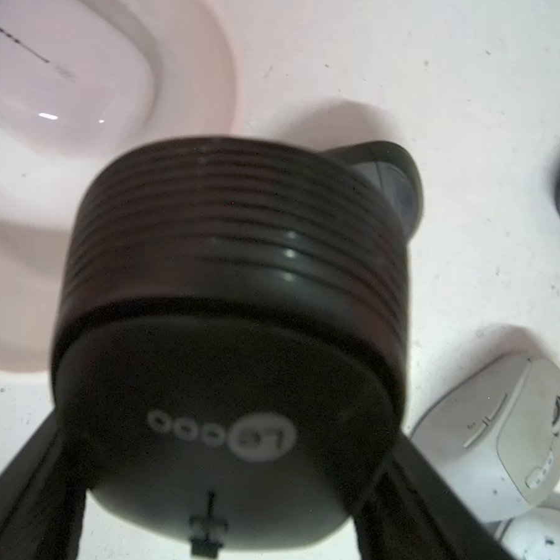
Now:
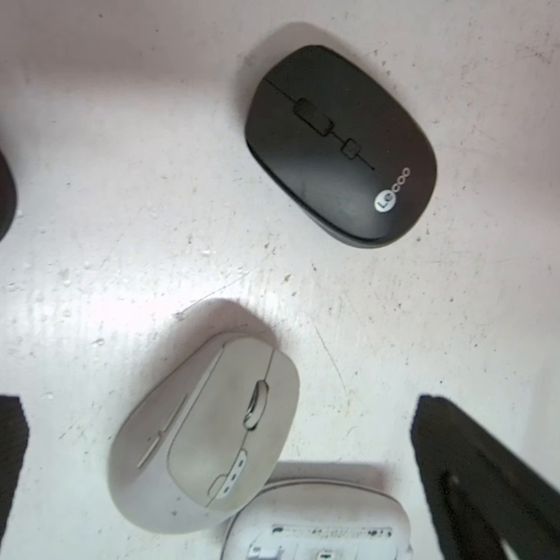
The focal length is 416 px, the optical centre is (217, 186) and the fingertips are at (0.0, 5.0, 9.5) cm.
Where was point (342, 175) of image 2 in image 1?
out of view
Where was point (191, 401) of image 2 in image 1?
[513, 398]
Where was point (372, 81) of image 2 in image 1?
out of view
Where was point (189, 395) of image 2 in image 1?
[509, 394]
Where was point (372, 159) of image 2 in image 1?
out of view
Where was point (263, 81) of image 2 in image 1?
out of view
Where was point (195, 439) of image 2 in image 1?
[520, 430]
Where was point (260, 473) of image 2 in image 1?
[558, 477]
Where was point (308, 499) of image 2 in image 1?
out of view
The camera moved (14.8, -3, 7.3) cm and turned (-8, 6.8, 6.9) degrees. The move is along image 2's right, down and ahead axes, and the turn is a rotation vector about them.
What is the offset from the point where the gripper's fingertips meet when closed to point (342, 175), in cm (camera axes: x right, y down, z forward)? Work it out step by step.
Same point in image 1: out of view, so can't triangulate
Depth ≈ 17.0 cm
Right of the camera = (x - centre x) * depth / focal length = (342 - 217) * 17.0 / 416 = 5.1 cm
Down from the camera = (y - centre y) * depth / focal length = (175 - 186) * 17.0 / 416 = -0.4 cm
From the fingertips = (right, down, depth) - fingertips = (5.1, -0.4, 17.0) - (0.0, 5.0, 9.5) = (5.1, -5.4, 7.5) cm
Between the fingers? no
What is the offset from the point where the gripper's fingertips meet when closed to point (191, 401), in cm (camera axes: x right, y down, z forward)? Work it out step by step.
Same point in image 1: (513, 398)
Lens distortion: small
With the camera's turn undone = (513, 398) rotated by (8, -6.8, -6.9) degrees = (449, 288)
Parallax in x = 449 - 191 = 258 px
Pixels from centre = 449 - 217 = 232 px
Depth = (focal length * move right - pixels from centre * move ahead) / parallax = (416 * 14.8 - 232 * 7.3) / 258 = (6156.8 - 1693.6) / 258 = 4463.2 / 258 = 17.3 cm
Right of the camera ≈ -1.1 cm
Down from the camera ≈ 8.4 cm
From the fingertips = (right, down, depth) - fingertips = (-1.1, 8.4, 17.3) - (0.0, 5.0, 9.5) = (-1.1, 3.4, 7.8) cm
Between the fingers? no
